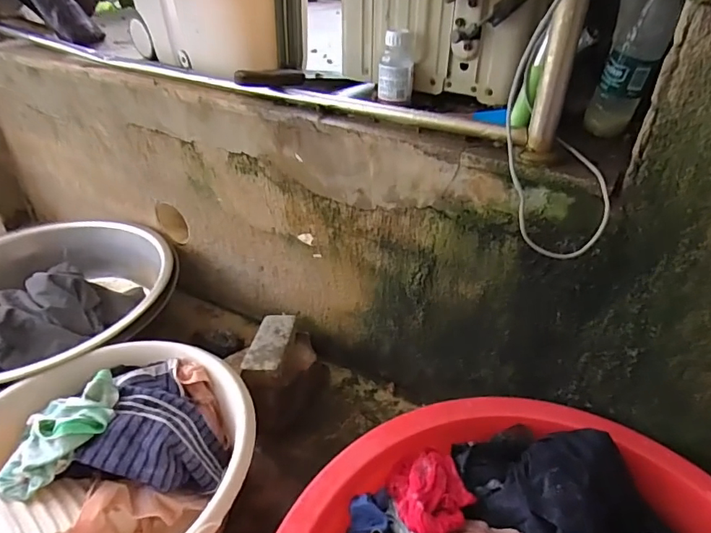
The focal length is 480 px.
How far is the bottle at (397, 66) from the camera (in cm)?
79.1
